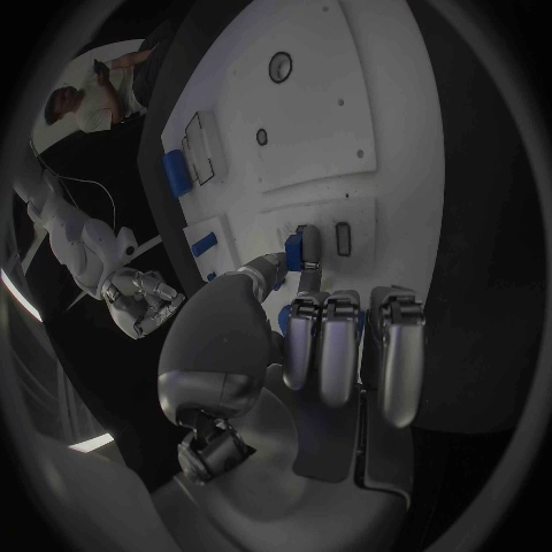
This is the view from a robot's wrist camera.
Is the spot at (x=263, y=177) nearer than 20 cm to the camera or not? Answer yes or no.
Yes.
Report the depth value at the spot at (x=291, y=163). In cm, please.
Approx. 11.5 cm.
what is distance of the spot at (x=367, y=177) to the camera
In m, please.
Approx. 0.094 m.
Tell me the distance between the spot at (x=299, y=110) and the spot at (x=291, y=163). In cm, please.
Approx. 3.5 cm.
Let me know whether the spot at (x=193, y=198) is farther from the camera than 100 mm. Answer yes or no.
Yes.
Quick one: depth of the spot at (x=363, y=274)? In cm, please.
Approx. 12.2 cm.
